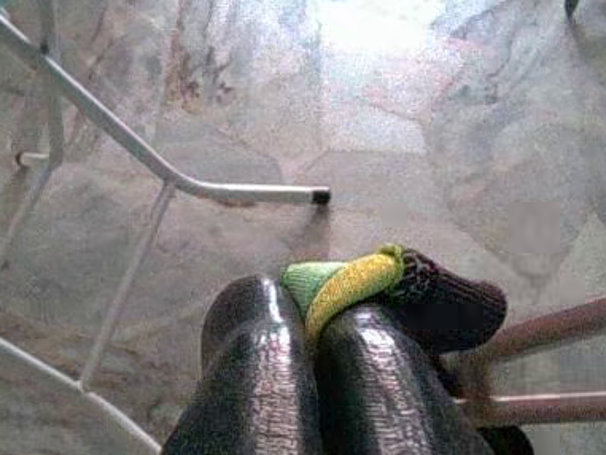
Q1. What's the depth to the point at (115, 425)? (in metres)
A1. Somewhere near 0.737 metres.

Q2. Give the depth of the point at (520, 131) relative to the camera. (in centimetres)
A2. I'd say 102.0 centimetres.

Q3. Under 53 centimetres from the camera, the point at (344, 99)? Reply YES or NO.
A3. NO.

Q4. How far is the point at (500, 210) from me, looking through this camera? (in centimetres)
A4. It's roughly 94.2 centimetres from the lens.

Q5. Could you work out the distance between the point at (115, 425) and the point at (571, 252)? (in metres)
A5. My estimate is 0.633 metres.

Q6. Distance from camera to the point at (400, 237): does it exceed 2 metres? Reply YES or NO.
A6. NO.

